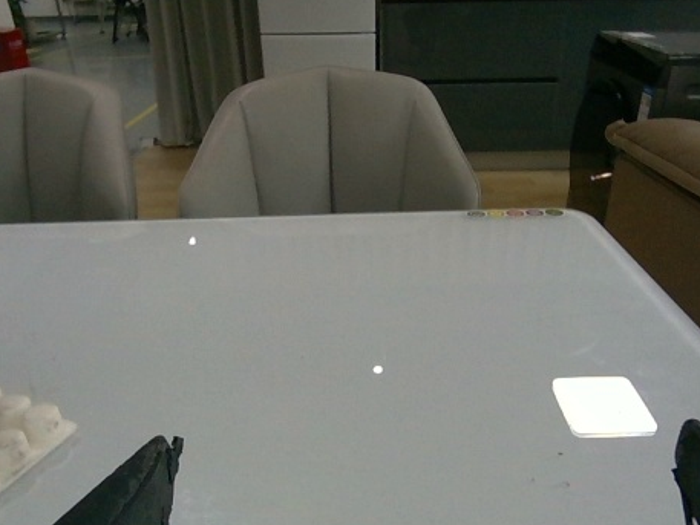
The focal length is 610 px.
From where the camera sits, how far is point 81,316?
25.90 inches

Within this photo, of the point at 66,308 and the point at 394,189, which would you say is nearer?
the point at 66,308

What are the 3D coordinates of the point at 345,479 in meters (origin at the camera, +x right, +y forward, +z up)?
(-0.003, 0.436, -0.159)

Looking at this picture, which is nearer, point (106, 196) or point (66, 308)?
point (66, 308)

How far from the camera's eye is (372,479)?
1.430 ft

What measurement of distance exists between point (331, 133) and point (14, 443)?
717mm

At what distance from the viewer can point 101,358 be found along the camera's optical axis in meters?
0.58

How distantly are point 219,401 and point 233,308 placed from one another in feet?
0.54

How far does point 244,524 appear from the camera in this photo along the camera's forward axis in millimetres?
400

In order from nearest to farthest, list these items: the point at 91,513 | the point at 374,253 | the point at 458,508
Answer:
1. the point at 91,513
2. the point at 458,508
3. the point at 374,253

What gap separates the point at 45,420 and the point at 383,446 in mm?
261

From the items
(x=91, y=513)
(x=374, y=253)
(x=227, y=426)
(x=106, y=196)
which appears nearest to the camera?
(x=91, y=513)

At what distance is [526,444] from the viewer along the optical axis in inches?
18.38

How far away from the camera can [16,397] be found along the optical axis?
481mm

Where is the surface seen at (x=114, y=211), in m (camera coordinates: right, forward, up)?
(-0.368, 0.956, 0.078)

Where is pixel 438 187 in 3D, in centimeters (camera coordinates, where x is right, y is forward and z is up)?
(14.1, 97.9, 11.8)

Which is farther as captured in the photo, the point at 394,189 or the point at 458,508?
the point at 394,189

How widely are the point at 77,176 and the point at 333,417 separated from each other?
71.0 centimetres

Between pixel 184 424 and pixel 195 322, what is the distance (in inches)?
6.58

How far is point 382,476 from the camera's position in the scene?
0.44 m

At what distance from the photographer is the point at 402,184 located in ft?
3.36

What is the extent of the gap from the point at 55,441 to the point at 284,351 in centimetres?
21.6

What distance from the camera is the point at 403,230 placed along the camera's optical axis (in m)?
0.84
